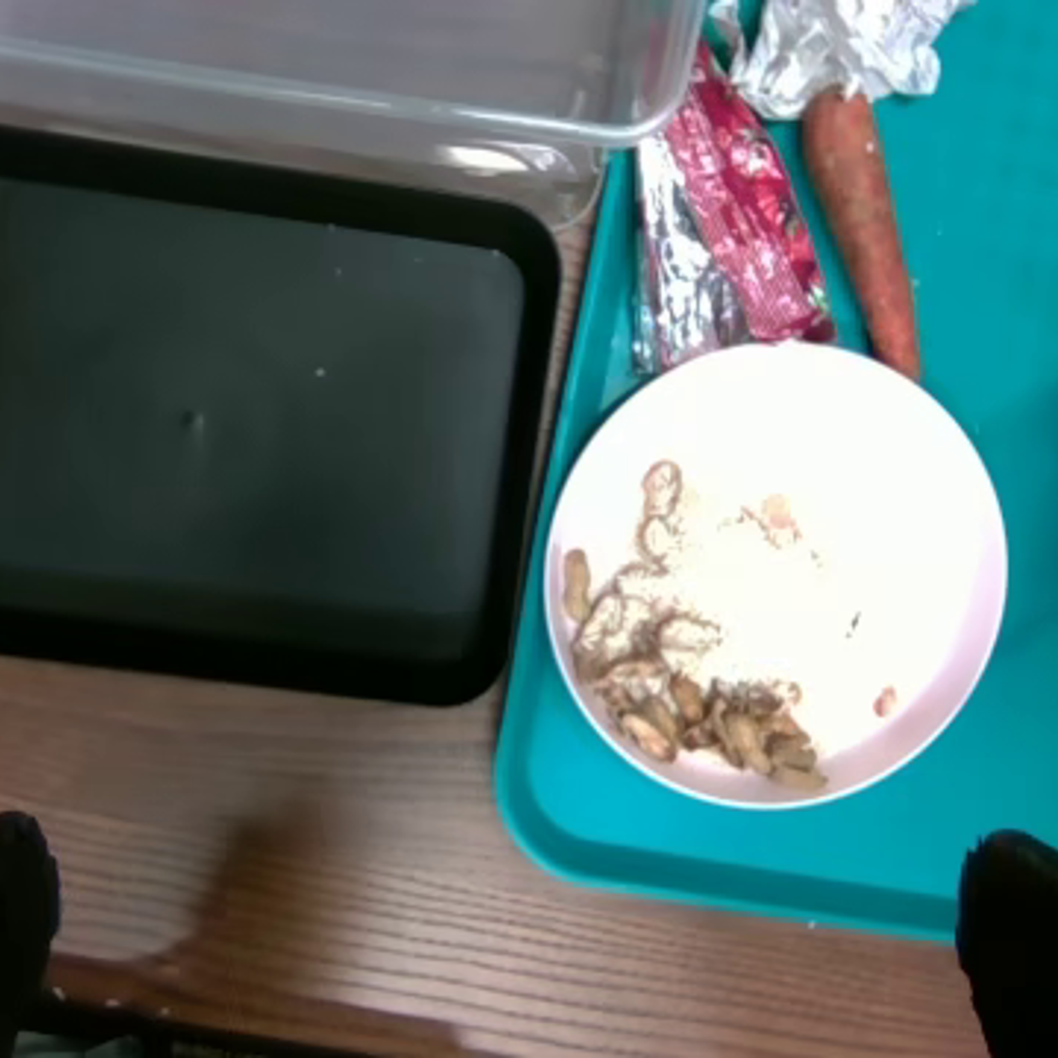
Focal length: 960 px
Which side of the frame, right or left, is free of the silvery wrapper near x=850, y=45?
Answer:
left
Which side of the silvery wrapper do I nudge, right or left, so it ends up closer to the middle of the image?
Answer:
right
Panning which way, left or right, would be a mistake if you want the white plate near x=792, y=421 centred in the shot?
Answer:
left
